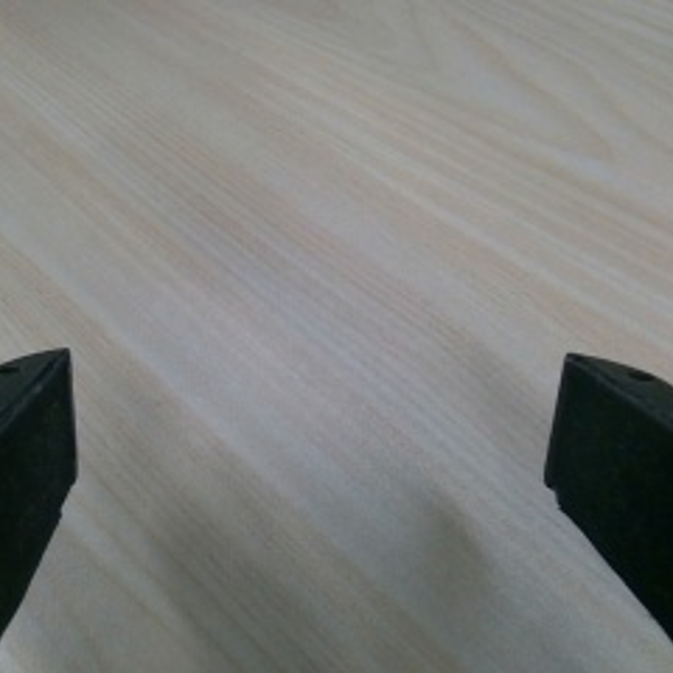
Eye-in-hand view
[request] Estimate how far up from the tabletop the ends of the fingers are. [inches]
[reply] About 0.8 inches
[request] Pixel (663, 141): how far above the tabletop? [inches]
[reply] About 0.0 inches
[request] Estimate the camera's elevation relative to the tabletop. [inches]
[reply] About 4.8 inches
